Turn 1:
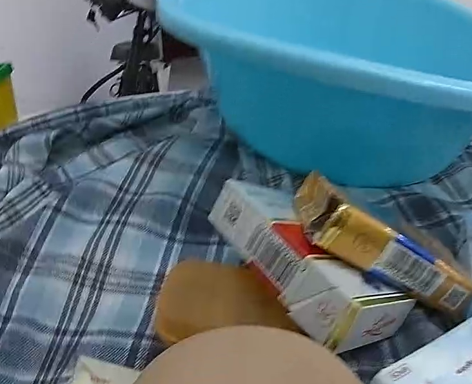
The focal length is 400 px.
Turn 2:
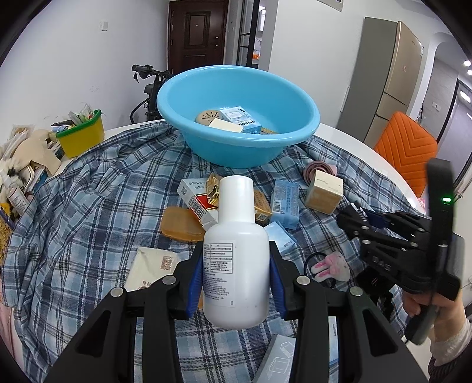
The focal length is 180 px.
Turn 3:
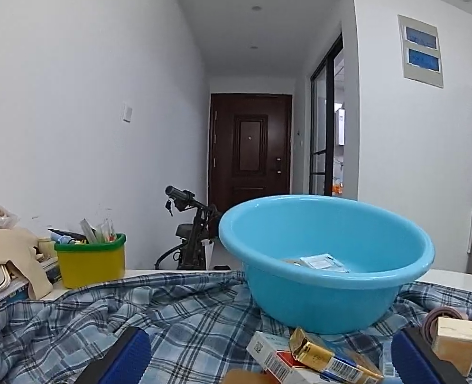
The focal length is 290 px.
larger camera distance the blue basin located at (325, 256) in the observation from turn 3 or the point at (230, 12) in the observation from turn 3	The point at (230, 12) in the observation from turn 3
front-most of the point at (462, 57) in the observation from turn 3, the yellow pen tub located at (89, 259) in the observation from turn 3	The yellow pen tub located at (89, 259) in the observation from turn 3
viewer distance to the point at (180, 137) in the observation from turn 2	394 mm
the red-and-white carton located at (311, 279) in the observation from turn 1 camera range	147 mm
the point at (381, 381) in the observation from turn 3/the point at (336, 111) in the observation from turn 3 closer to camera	The point at (381, 381) in the observation from turn 3
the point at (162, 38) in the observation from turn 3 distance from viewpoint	1840 mm
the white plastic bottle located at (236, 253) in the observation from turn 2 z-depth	93 mm
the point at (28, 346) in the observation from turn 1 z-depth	166 mm
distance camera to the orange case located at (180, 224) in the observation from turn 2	232 mm
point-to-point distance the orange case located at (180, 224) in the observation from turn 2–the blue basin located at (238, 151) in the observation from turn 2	144 mm
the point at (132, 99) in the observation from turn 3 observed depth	1477 mm
